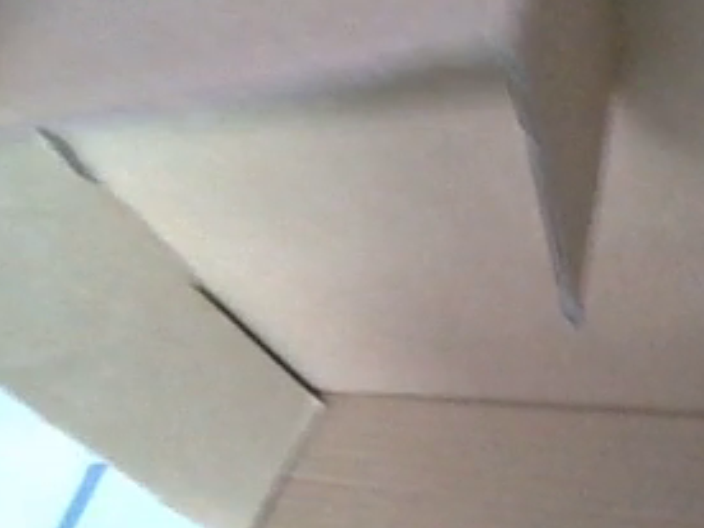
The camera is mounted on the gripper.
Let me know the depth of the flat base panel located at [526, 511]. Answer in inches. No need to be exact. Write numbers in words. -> Nine inches
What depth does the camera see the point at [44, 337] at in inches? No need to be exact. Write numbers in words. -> Nine inches
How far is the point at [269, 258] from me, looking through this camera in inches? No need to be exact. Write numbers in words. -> Nine inches
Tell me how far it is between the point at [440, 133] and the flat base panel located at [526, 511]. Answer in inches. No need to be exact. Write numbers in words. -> Four inches
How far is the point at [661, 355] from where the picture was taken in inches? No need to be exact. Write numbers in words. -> Eight inches
